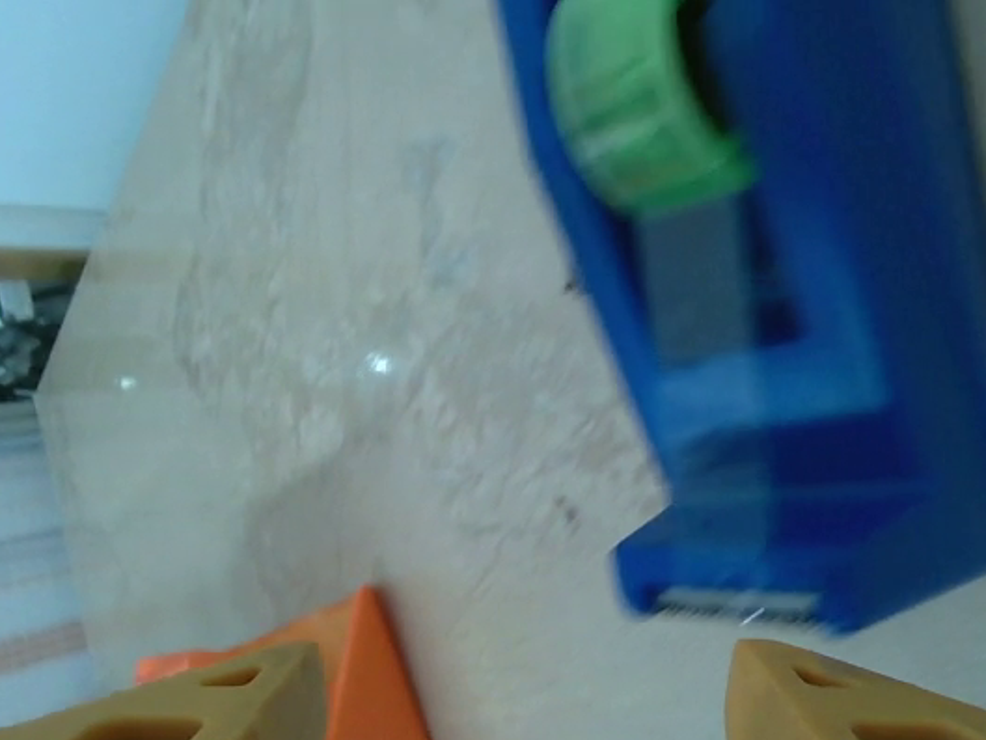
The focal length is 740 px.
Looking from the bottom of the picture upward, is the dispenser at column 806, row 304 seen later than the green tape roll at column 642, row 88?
No
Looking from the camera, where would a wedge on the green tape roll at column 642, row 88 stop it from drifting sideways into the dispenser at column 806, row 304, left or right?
Right
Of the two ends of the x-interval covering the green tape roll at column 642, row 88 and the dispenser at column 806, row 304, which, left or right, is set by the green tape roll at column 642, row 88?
Left
